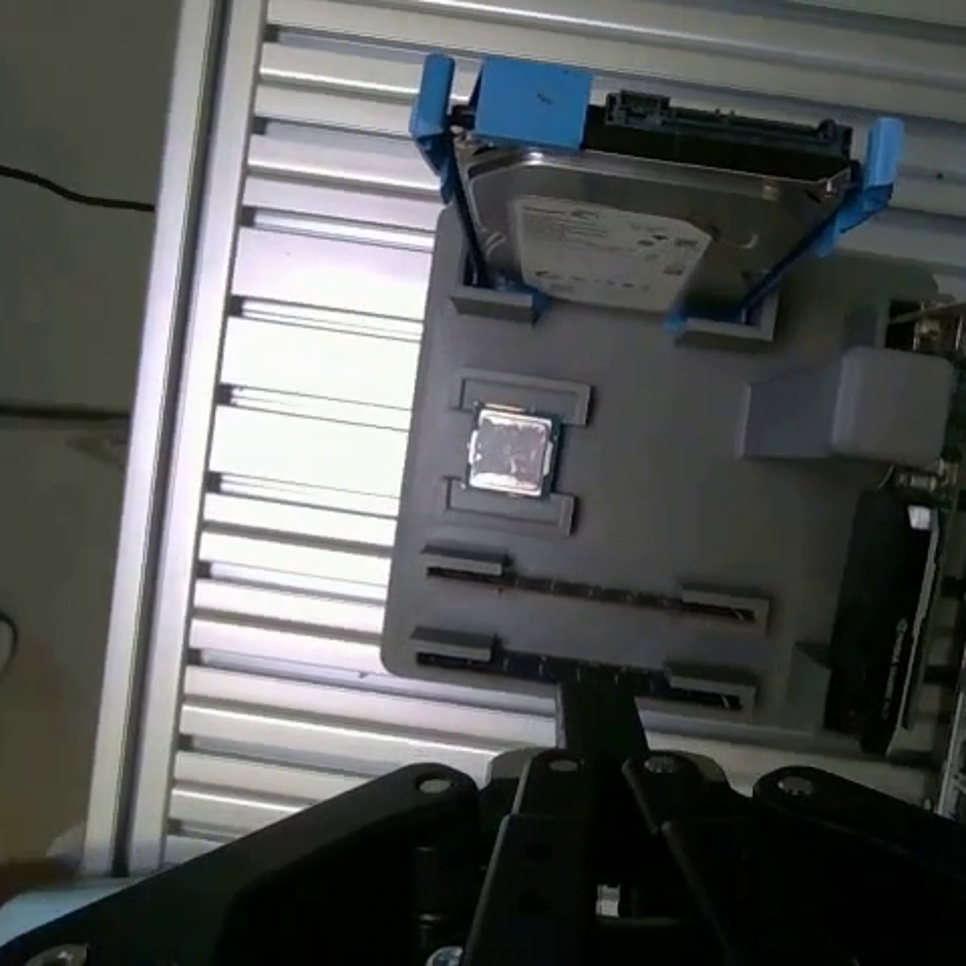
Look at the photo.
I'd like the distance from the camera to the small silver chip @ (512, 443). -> 331 mm
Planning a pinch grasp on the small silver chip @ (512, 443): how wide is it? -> 35 mm
